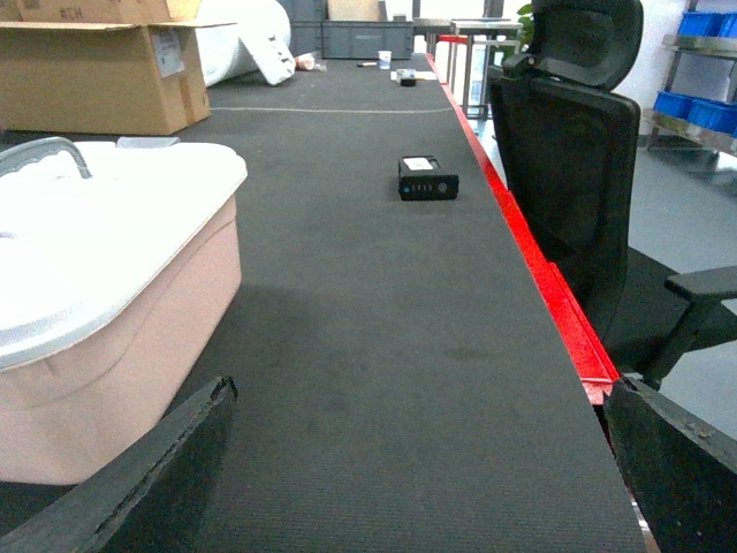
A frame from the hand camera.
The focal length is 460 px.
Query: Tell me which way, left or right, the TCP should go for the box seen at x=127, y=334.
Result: left
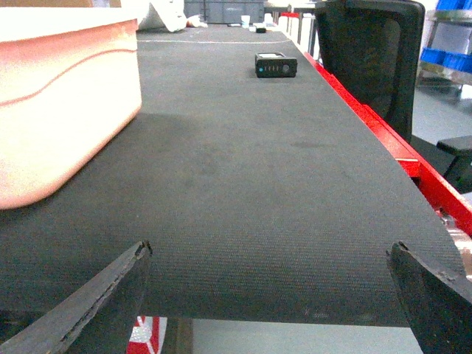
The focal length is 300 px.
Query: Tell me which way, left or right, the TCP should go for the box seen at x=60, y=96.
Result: left
